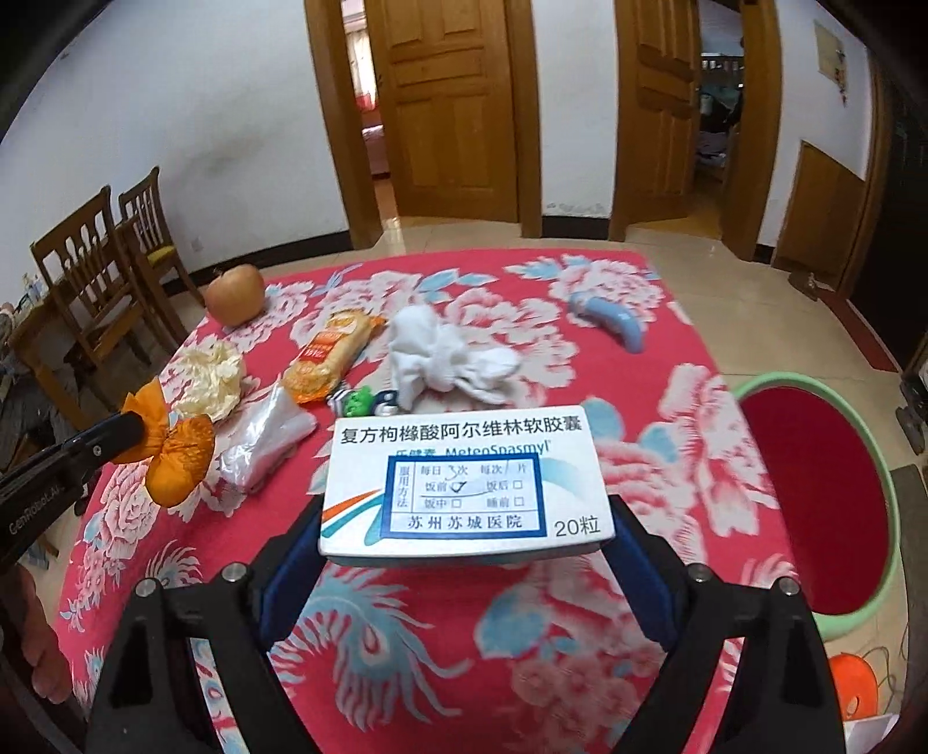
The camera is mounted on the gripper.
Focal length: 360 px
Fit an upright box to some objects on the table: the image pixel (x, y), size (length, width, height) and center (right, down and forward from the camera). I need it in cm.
- clear plastic bag: [262, 438]; [6.7, 3.1, 3.2]; [-12.2, 4.2, 19.4] cm

